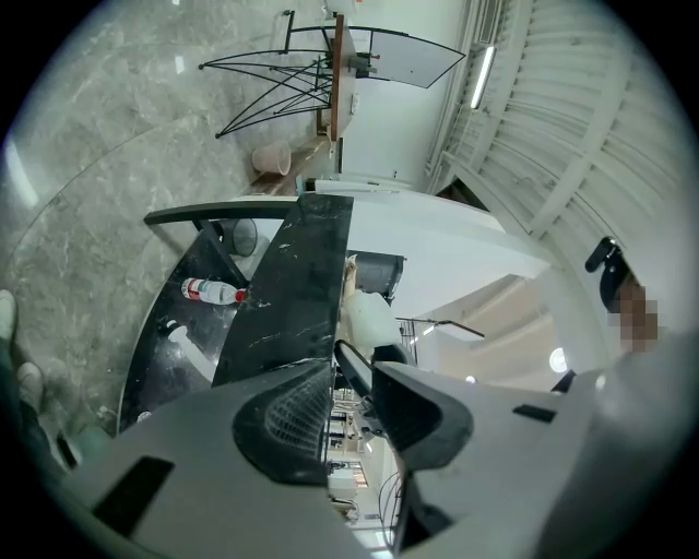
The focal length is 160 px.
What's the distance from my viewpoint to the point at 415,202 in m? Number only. 1.67
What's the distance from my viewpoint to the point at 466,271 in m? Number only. 2.28
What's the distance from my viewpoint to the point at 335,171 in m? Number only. 3.91
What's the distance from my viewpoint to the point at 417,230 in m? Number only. 0.92
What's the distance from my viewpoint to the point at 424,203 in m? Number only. 1.67
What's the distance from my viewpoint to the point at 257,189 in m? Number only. 1.08
